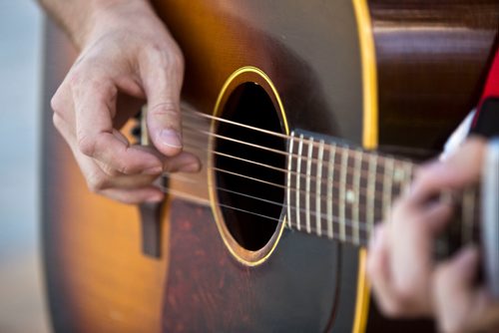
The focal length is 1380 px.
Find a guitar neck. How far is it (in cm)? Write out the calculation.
Position in the image: (354, 190)
Endpoints: (288, 176), (476, 218)
Size in the image = √((476 − 288)² + (218 − 176)²) = 193 px
True size ≈ 10.6 cm
Distance = focal length × true size ÷ size in the image = 1380 × 10.6 ÷ 193 = 75.8 cm
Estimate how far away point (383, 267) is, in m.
0.695
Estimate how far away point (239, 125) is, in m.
0.910
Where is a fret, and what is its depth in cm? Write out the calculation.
Position in the image: (318, 187)
Endpoints: (317, 233), (320, 140)
Size in the image = √((320 − 317)² + (233 − 140)²) = 93 px
True size ≈ 5.4 cm
Distance = focal length × true size ÷ size in the image = 1380 × 5.4 ÷ 93 = 80.1 cm
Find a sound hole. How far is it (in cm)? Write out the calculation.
Position in the image: (249, 166)
Endpoints: (248, 83), (251, 250)
Size in the image = √((251 − 248)² + (250 − 83)²) = 167 px
True size ≈ 11.3 cm
Distance = focal length × true size ÷ size in the image = 1380 × 11.3 ÷ 167 = 93.4 cm
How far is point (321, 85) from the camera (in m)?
0.821
